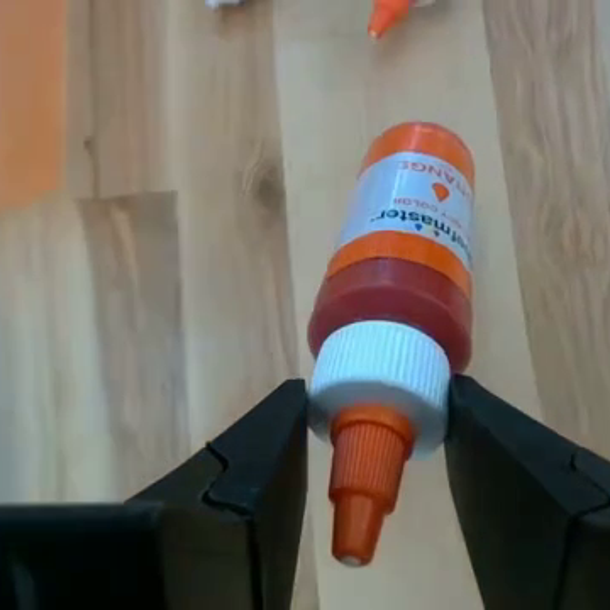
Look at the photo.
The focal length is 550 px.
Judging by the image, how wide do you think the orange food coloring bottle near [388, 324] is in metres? 0.031
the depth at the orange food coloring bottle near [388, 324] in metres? 0.101
